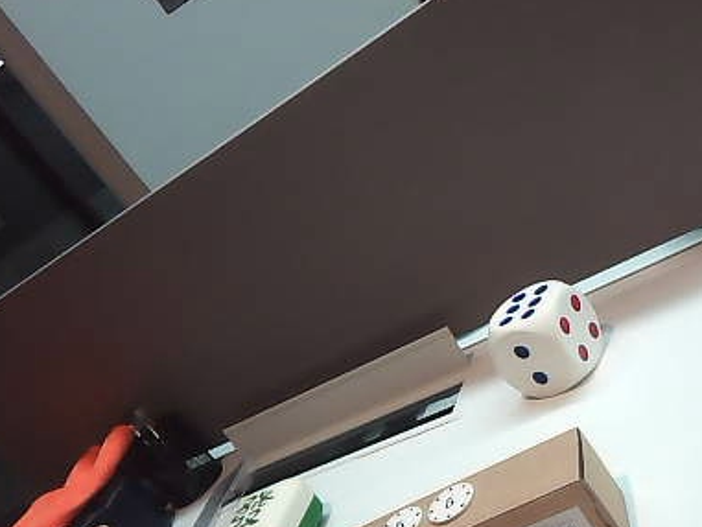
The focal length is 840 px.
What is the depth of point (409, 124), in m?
0.839
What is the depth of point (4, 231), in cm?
316.5
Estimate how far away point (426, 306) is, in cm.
96.4
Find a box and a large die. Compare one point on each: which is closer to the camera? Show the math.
Box: at (544, 515), depth ≈ 55.5 cm
Large die: at (548, 339), depth ≈ 74.8 cm
Compare the depths: 55.5 < 74.8
Answer: box
